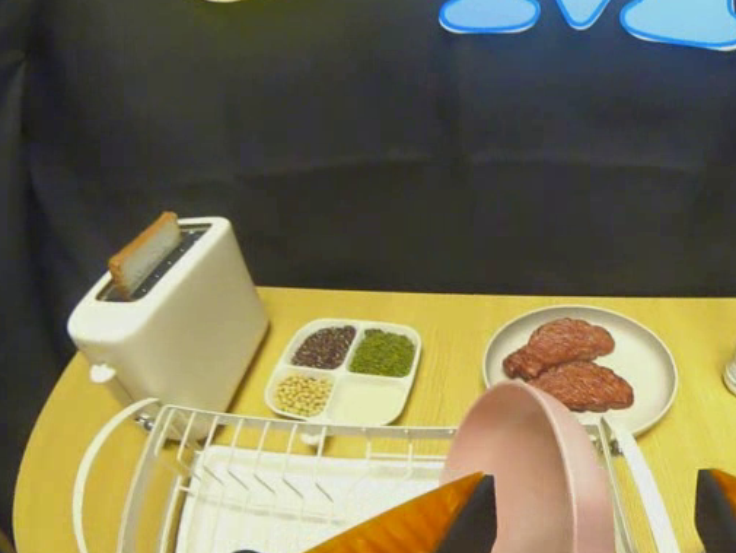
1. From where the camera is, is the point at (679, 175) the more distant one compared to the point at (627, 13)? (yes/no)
Yes
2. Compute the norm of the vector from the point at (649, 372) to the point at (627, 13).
Approx. 45.5 cm
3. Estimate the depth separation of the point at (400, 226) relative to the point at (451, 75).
Approx. 12.7 cm
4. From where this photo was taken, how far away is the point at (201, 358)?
Approx. 48.3 cm
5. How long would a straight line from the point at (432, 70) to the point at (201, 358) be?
Approx. 43.0 cm
